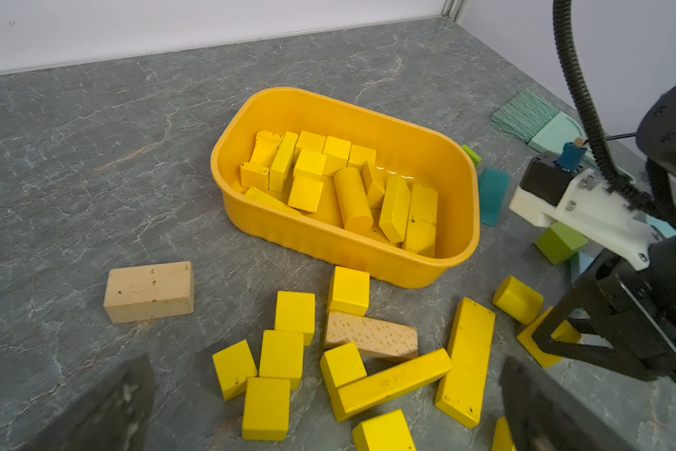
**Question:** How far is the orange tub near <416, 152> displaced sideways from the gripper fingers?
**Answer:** 11.3 cm to the right

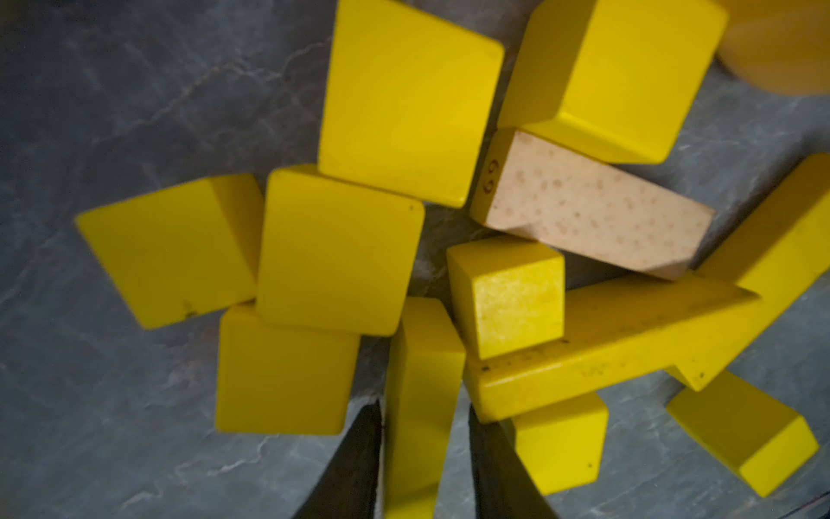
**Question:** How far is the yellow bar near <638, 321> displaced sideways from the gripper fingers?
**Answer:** 6.4 cm to the right

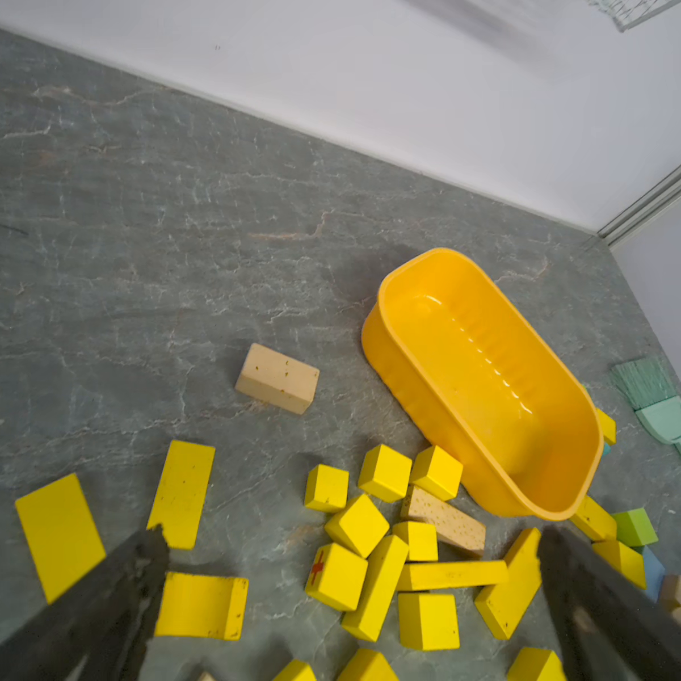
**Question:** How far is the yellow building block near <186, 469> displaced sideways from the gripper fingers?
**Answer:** 10.4 cm to the left

